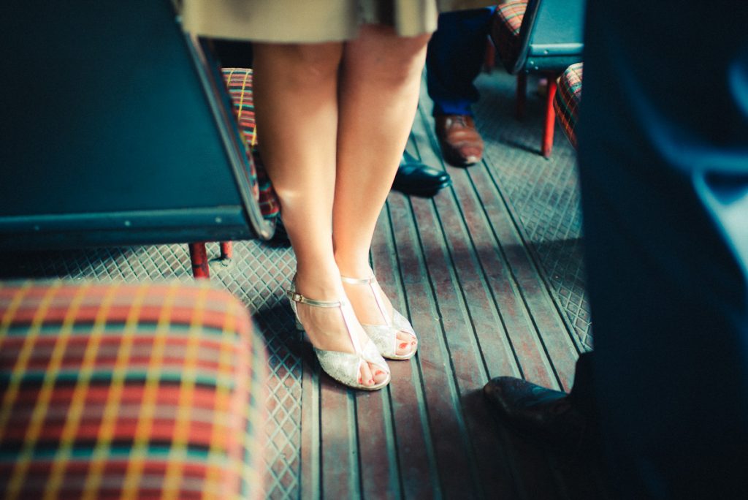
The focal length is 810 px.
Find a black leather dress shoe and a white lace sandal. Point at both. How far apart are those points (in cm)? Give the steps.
Black leather dress shoe: at (536, 411), depth ≈ 98.2 cm
White lace sandal: at (338, 358), depth ≈ 105.7 cm
Difference in the image plane ≈ 25.0 cm
Depth difference = 105.7 - 98.2 = 7.5 cm
Total distance = √(difference in the image plane² + depth difference²) = √(25.0² + 7.5²) = 26.1 cm
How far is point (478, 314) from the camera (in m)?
1.20
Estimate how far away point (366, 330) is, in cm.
110.5
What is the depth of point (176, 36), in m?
0.77
